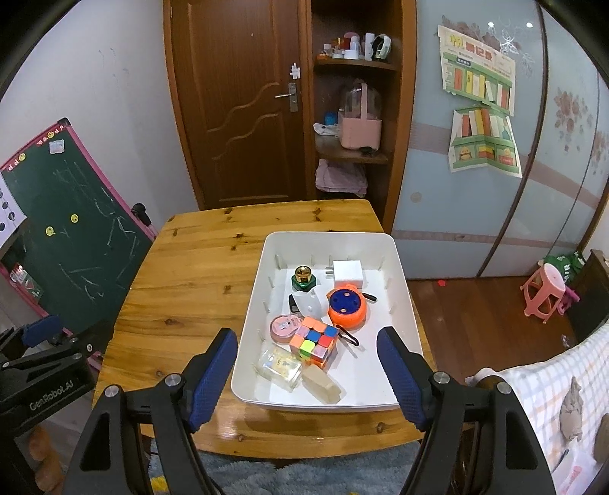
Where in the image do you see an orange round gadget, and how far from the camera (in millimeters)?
(346, 305), 386 millimeters

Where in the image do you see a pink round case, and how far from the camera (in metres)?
(285, 327), 0.380 metres

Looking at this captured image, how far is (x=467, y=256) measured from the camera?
1.154m

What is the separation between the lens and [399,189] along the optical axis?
878mm

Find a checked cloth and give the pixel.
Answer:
[552, 380]

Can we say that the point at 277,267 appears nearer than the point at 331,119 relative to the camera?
Yes

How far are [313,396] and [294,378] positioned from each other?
0.135 ft

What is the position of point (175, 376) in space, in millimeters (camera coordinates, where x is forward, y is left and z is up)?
(71, 50, -40)

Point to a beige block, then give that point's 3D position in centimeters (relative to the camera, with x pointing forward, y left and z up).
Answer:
[321,382], at (28.8, -1.8, -15.2)

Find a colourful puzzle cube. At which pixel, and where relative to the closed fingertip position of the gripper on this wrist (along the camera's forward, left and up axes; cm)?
[314,340], offset (19.3, -0.8, -6.5)

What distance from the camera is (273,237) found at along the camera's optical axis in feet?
1.464

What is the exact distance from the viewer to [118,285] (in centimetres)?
57.2

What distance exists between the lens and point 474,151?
71.5 centimetres

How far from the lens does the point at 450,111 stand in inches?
24.43

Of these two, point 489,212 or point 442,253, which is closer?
point 489,212

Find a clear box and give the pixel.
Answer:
(280, 366)

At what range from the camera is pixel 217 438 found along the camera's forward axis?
0.263 metres

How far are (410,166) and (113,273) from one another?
114.7 centimetres

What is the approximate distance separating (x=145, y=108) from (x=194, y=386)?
1.439 metres

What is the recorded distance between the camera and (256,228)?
23.90 inches

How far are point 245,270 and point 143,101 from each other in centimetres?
119.6

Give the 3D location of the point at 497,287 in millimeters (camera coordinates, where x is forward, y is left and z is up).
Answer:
(1224, -1303, -129)

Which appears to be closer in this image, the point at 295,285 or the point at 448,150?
the point at 295,285
